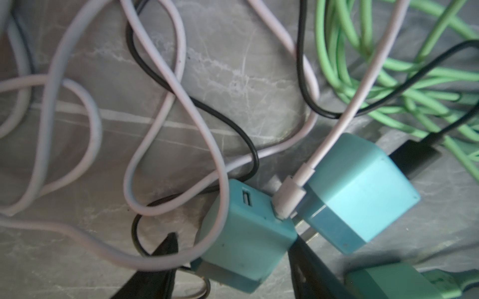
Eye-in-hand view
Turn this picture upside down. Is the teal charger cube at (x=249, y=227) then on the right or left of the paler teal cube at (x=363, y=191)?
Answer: right
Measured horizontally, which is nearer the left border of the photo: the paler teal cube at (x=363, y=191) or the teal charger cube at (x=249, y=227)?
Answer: the teal charger cube
